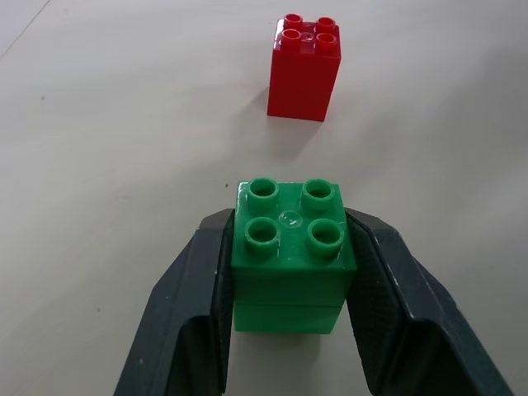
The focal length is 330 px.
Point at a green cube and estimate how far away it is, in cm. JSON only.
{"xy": [290, 252], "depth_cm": 8.1}
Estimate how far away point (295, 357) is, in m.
0.095
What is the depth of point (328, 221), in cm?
8.1
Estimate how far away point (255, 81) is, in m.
0.202
